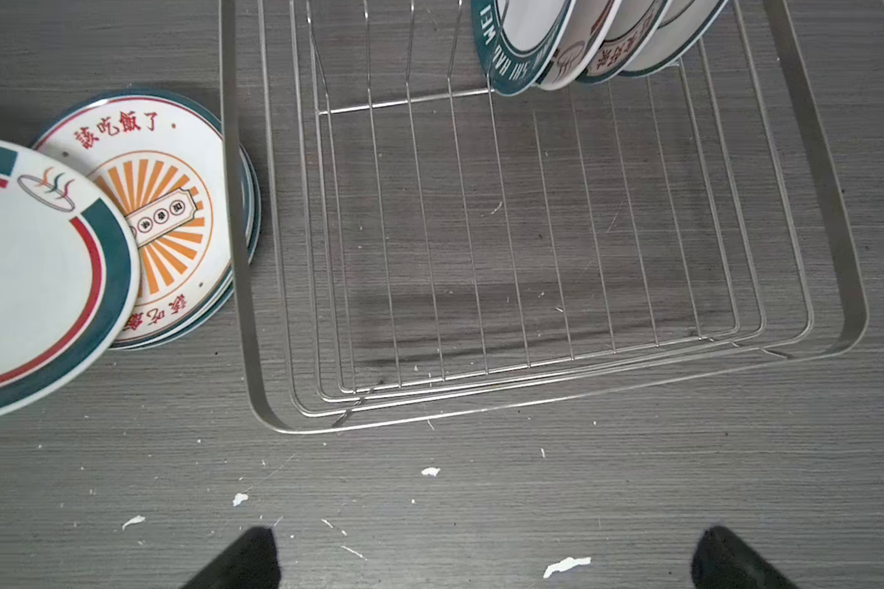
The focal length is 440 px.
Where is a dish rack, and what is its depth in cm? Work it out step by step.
Position in the image: (537, 248)
Opposite edges: (231, 174), (816, 108)
Size in pixels = √((816 − 231)² + (174 − 108)²) = 589 px
Actual size ≈ 46.4 cm
Distance from the camera = focal length × actual size ÷ size in pixels = 440 × 46.4 ÷ 589 = 34.7 cm
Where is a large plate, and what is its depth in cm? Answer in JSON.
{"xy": [13, 242], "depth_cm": 30.7}
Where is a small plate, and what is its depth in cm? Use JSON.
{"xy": [511, 4], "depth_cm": 27.9}
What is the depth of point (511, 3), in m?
0.28
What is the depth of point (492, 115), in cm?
35.0
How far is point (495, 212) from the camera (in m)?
0.34
